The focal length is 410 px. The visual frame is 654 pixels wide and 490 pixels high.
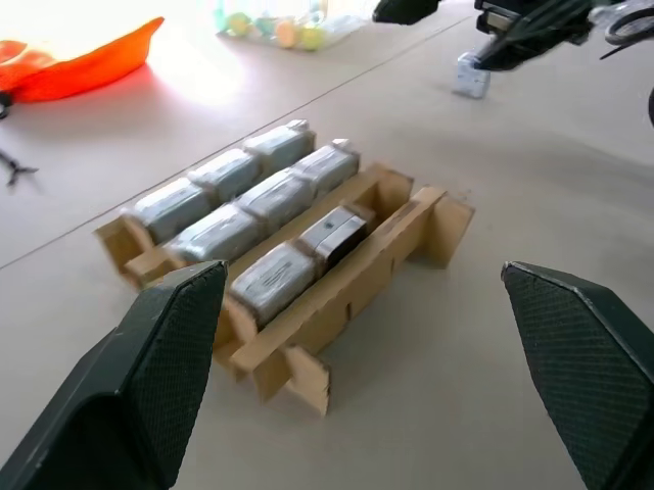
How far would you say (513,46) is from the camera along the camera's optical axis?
294 mm

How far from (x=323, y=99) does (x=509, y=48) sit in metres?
0.205

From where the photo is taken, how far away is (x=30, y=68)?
1.331 ft

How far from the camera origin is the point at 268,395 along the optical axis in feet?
0.643

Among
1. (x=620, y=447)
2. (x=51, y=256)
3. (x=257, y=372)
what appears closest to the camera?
(x=620, y=447)

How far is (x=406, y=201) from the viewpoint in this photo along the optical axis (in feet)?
0.896

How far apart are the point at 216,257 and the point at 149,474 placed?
15.9 cm

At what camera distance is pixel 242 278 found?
0.201 metres

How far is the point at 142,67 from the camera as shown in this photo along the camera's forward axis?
502 mm

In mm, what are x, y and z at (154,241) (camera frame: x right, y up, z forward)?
(-102, 4, 237)

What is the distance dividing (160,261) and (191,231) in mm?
25

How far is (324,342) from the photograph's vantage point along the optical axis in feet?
0.718

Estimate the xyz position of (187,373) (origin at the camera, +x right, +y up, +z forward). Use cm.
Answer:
(-2.6, -2.4, 7.5)

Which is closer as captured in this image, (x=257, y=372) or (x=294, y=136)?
(x=257, y=372)

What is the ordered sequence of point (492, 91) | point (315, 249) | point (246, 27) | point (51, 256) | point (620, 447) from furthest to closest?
point (246, 27) > point (492, 91) > point (51, 256) > point (315, 249) > point (620, 447)

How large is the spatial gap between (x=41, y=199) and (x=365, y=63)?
15.57 inches

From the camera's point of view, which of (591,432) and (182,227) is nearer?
(591,432)

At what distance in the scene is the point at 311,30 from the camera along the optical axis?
524 millimetres

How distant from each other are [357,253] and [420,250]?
7.1cm

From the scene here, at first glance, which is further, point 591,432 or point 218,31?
point 218,31

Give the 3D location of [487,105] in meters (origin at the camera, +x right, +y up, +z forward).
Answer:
(0.179, 0.158, 0.444)

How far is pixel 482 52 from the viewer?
0.313m

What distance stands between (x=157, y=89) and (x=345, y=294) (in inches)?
14.91
